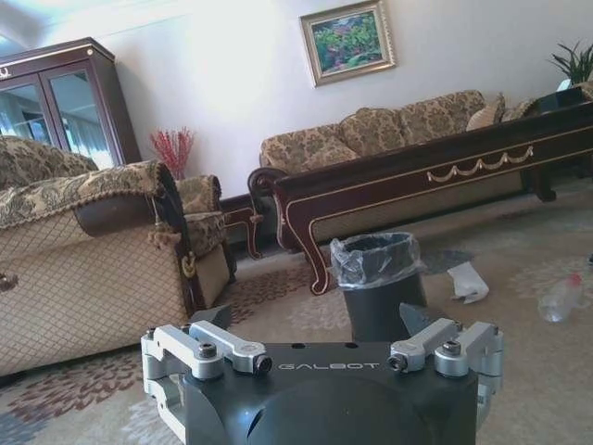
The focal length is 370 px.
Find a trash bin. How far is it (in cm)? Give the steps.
Pixel: (375, 266)
Opposite edges: (342, 292), (421, 282)
Span in the image = sqrt((421 - 342)^2 + (292 - 282)^2) = 80 px
Physical span: about 19.6 cm
Distance from the camera = focal length * physical span / span in the image = 370 * 19.6 / 80 = 90.7 cm
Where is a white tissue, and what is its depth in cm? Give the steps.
Pixel: (470, 286)
Opposite edges: (458, 265), (474, 301)
Span in the image = sqrt((474 - 458)^2 + (301 - 265)^2) = 39 px
Physical span: about 11.7 cm
Distance from the camera = focal length * physical span / span in the image = 370 * 11.7 / 39 = 111.0 cm
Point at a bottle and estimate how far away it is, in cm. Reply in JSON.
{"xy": [554, 306], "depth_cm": 81.9}
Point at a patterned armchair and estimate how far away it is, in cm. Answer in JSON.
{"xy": [104, 261], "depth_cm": 126.5}
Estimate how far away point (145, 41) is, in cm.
333.6
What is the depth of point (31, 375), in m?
1.375
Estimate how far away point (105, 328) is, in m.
1.280
